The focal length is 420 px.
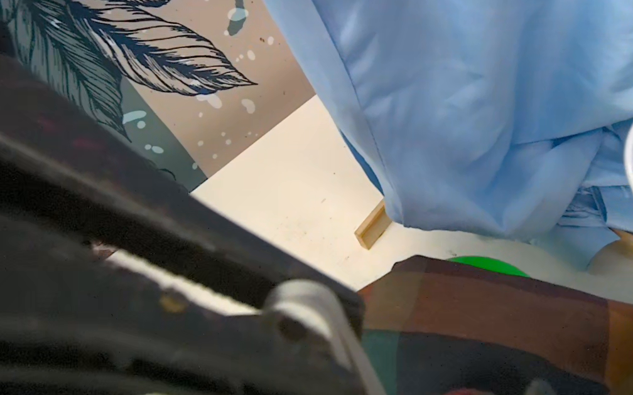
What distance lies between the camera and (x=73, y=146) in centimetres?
8.1

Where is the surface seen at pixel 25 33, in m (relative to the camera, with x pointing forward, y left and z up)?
(0.548, 0.309, 0.173)

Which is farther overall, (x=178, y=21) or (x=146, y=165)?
(x=178, y=21)

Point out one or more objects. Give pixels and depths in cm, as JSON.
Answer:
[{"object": "pale clothespin", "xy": [338, 343], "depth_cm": 7.2}]

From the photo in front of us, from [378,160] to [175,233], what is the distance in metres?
0.188

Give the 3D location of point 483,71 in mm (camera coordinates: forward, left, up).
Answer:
(241, -103, 73)

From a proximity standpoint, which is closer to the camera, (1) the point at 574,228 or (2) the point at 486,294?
(2) the point at 486,294

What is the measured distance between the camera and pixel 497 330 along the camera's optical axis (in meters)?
0.215

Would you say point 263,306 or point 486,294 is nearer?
point 263,306

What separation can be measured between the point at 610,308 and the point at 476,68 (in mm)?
155

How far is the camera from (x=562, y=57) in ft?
0.875

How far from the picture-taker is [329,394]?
0.218 feet

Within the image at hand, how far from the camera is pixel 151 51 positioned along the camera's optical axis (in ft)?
2.038

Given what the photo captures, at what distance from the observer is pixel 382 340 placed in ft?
0.777

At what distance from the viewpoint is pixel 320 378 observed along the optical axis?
6.6 centimetres

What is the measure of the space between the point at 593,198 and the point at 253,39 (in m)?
0.535

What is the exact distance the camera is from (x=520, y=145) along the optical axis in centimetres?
35.2

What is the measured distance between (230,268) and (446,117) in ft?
0.750
